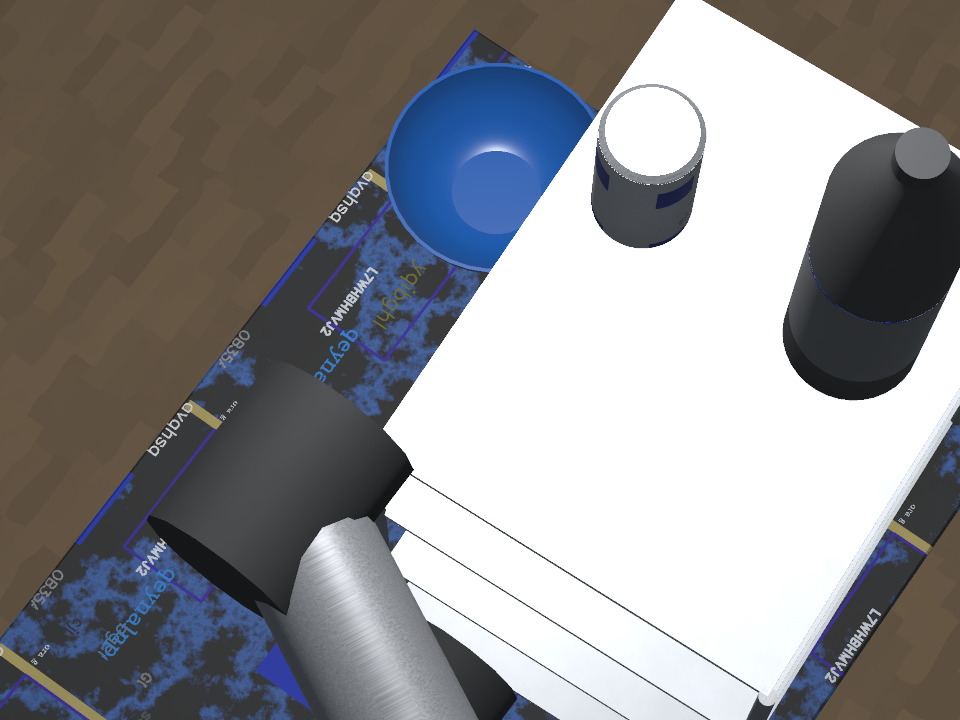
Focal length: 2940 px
How far apart, point to point, are the can at <647, 165> and the bowl at <479, 157>? Round it. Tell me briefly. -> It comes to 0.6 meters.
Between the surface at <493, 639> and the bottle at <876, 265>, what's the distance? Round it. Tell me briefly. -> About 0.7 meters.
checking depth order, the can at <647, 165> or the bowl at <479, 157> nearer the camera? Tell me briefly. -> The can is nearer the lens.
which is deeper the surface at <493, 639> or the bottle at <876, 265>
Tell me briefly. -> The surface at <493, 639> sits farther back.
Distance of the surface at <624, 409> from the lens? Round it. Tell me briefly. -> That's 1.9 meters.
Which has the larger distance to the camera, the surface at <0, 185> or the surface at <809, 678>? Tell me briefly. -> Probably the surface at <0, 185>.
what is distance of the surface at <581, 117> to the camera
Round it. Tell me briefly. -> Maybe 2.4 meters.
What's the camera depth reading for the surface at <491, 91>? Round it. Tell me briefly. -> Roughly 2.4 meters.
